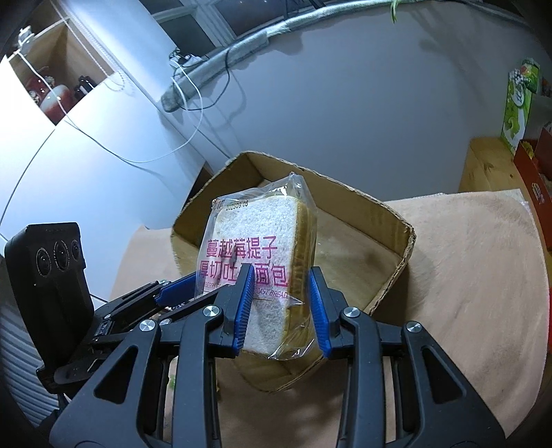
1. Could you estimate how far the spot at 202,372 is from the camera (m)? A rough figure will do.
I'd say 0.05 meters.
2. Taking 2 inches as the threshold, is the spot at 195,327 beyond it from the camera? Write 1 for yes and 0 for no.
1
